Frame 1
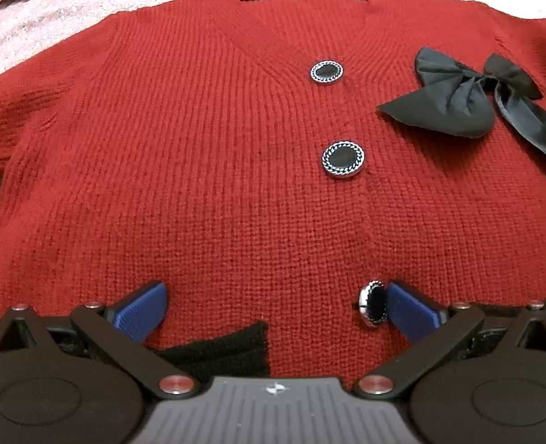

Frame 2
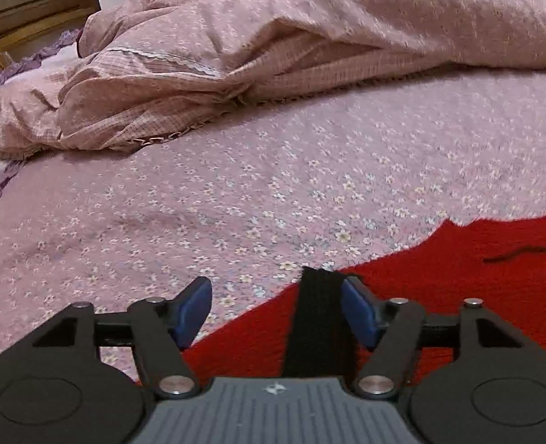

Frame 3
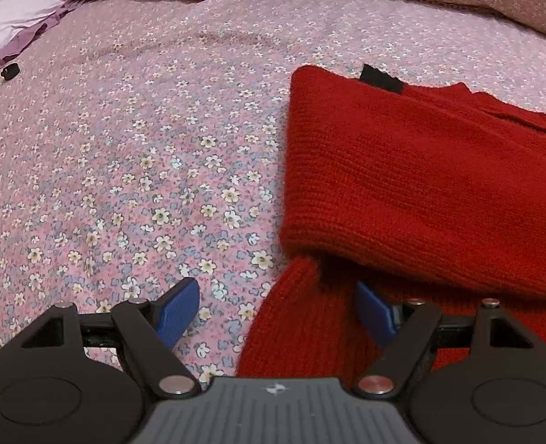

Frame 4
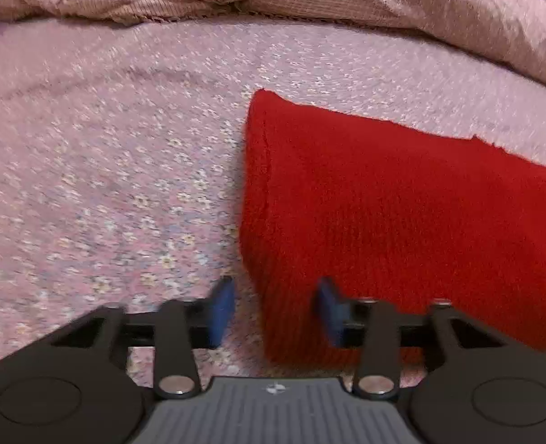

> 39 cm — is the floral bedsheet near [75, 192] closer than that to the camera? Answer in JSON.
{"answer": true}
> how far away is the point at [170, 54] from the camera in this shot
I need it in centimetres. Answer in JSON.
{"answer_cm": 38.2}
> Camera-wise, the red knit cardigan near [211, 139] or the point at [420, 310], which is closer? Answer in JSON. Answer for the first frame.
{"answer": "point at [420, 310]"}
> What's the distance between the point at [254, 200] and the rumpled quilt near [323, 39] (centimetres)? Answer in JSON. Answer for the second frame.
{"answer_cm": 25.6}
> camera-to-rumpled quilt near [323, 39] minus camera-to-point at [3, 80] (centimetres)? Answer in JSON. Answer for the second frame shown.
{"answer_cm": -40.0}
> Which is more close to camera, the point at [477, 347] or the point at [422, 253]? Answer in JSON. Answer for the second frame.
{"answer": "point at [477, 347]"}
